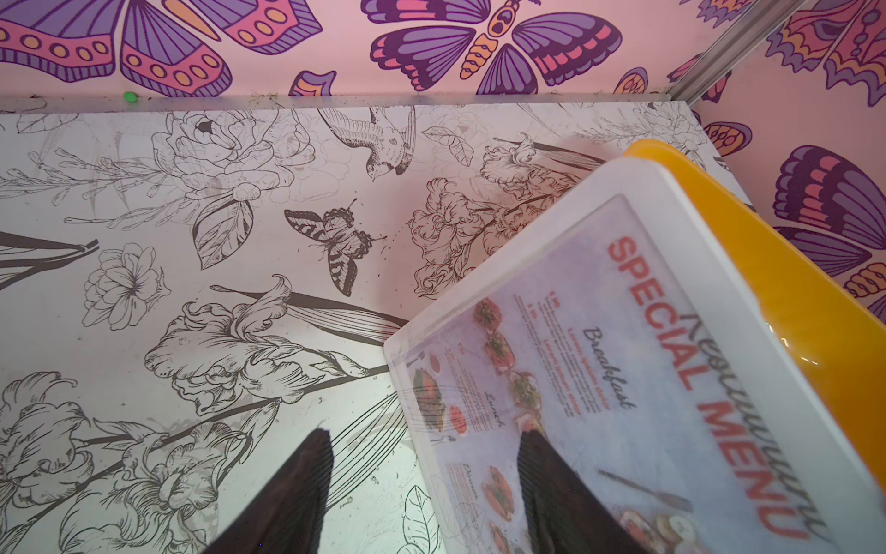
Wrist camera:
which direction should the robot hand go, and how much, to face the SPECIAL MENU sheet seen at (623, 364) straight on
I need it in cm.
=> right: 6.6, then up: 1.4
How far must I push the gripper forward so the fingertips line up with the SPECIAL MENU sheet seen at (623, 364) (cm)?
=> 1.8
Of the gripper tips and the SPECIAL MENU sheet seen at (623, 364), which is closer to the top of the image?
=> the SPECIAL MENU sheet seen at (623, 364)
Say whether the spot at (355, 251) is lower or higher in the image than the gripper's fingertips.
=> higher
